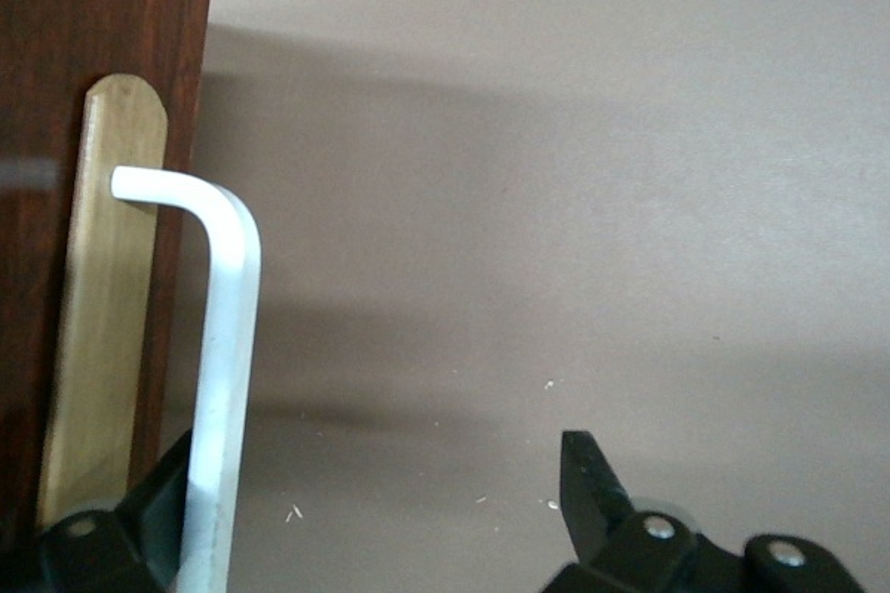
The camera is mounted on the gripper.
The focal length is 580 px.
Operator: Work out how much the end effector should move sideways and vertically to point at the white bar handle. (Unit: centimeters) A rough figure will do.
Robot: left by 3, then up by 7
